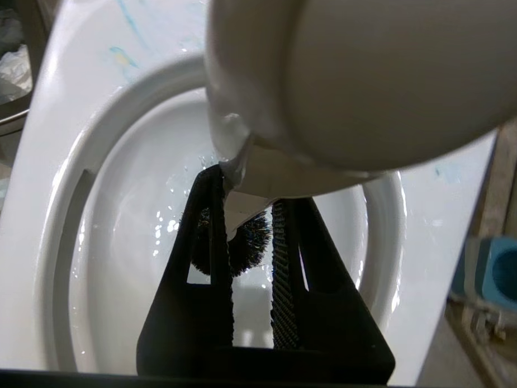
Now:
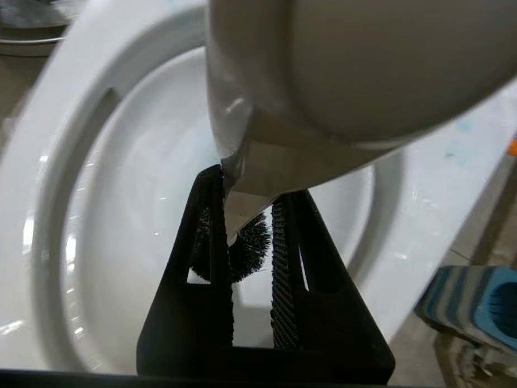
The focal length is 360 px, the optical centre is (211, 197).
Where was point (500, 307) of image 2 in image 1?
[502, 274]
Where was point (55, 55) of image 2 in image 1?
[18, 156]
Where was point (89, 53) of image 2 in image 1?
[53, 146]
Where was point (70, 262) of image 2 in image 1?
[84, 357]
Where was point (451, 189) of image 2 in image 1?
[445, 207]
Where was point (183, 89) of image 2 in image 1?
[155, 146]
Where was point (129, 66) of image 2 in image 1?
[98, 146]
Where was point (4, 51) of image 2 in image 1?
out of view
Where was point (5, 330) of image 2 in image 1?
out of view
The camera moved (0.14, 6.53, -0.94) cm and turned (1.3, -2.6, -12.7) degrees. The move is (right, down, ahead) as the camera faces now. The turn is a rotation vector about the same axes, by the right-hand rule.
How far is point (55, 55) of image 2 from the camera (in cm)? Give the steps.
In image 1: (18, 156)
Lens distortion: small
With the camera's turn undone = (18, 156) rotated by (-1.3, 2.6, 12.7) degrees = (51, 126)
Parallax in y = 126 - 55 = 71 px
Pixels from centre = 126 - 197 = -71 px
Depth = (focal length * move down - pixels from centre * move ahead) / parallax = (360 * 6.53 - (-71) * (-0.94)) / 71 = (2350.8 - 66.74) / 71 = 2284.06 / 71 = 32.2 cm
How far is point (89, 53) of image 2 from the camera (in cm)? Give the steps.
In image 1: (53, 146)
Lens distortion: small
With the camera's turn undone = (53, 146) rotated by (-1.3, 2.6, 12.7) degrees = (86, 124)
Parallax in y = 124 - 53 = 71 px
Pixels from centre = 124 - 197 = -73 px
Depth = (focal length * move down - pixels from centre * move ahead) / parallax = (360 * 6.53 - (-73) * (-0.94)) / 71 = (2350.8 - 68.62) / 71 = 2282.18 / 71 = 32.1 cm
